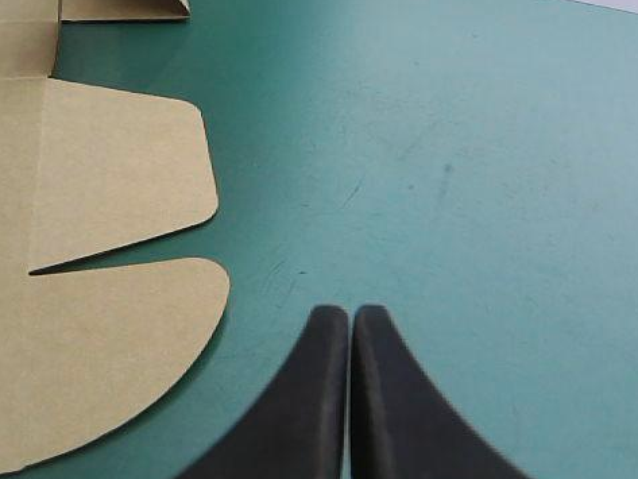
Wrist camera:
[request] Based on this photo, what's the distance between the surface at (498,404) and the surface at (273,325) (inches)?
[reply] ~4.5in.
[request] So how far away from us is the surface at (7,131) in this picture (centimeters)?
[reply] ~42.3cm.
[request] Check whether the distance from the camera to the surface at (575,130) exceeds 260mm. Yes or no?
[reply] Yes.
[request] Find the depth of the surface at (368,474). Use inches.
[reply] ~3.1in.
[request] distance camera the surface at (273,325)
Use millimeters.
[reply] ~340mm.
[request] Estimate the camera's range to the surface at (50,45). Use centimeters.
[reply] ~50.3cm.
